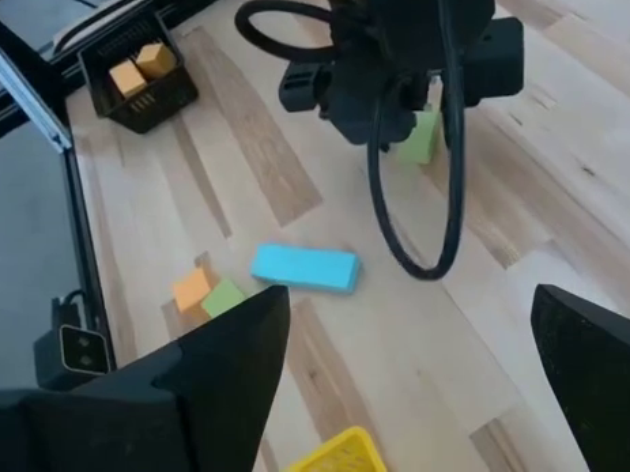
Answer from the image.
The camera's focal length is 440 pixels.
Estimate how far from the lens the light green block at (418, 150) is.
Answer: Maybe 15.9 in.
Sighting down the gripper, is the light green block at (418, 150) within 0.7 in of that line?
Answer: No.
